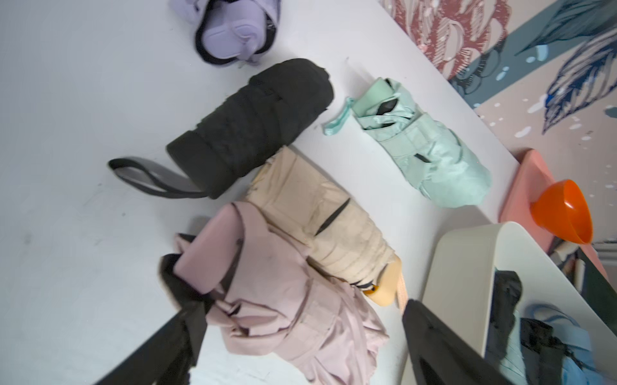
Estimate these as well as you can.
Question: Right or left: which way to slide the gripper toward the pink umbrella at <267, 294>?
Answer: left

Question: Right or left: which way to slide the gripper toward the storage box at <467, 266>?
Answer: right

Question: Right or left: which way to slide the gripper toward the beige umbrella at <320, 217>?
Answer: right

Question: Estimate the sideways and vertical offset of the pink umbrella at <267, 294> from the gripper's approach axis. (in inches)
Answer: 0.9 in to the left, then 1.2 in down

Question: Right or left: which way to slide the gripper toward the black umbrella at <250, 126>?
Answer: left

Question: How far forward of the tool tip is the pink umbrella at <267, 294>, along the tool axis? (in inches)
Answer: 1.2 in

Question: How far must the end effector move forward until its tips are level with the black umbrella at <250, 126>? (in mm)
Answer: 119 mm

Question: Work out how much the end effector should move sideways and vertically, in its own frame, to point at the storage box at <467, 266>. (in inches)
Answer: 7.0 in to the right, then 3.5 in down

